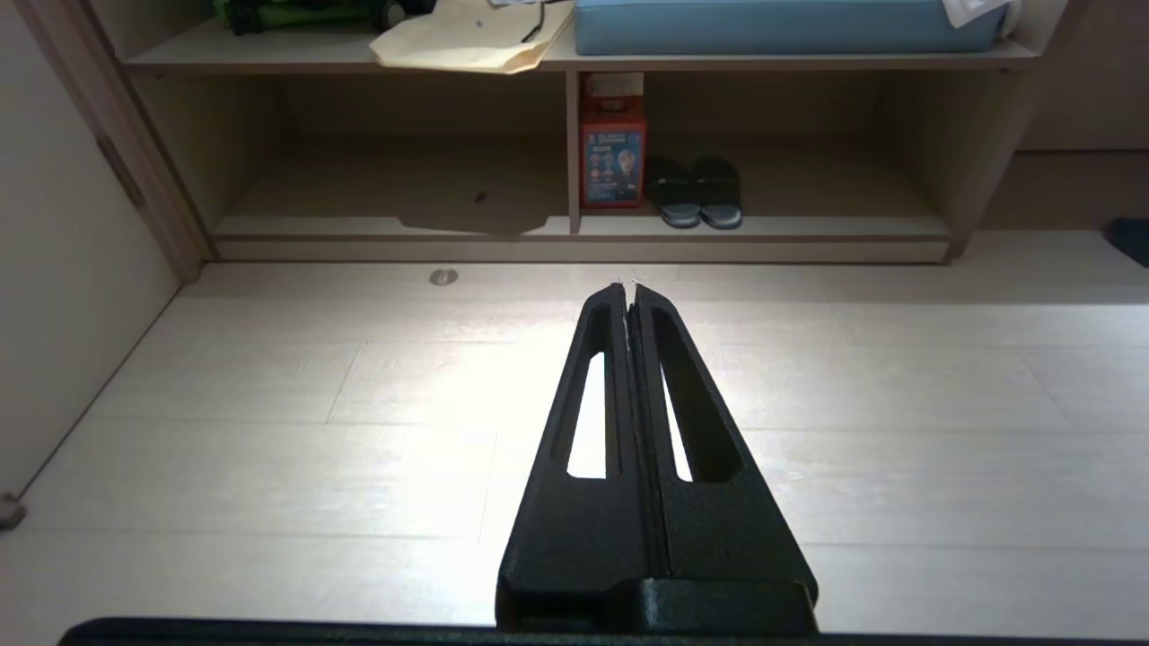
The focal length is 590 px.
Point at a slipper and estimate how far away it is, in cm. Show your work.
Position in the image: (671, 189)
Edges: (647, 196), (696, 188)
Apparent span = sqrt((696 - 647)^2 + (196 - 188)^2) = 50 px
Physical span: about 11.2 cm
Distance from the camera = focal length * physical span / apparent span = 590 * 11.2 / 50 = 132.2 cm
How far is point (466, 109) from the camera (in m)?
1.53
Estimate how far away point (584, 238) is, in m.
1.23
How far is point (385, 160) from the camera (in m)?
1.48
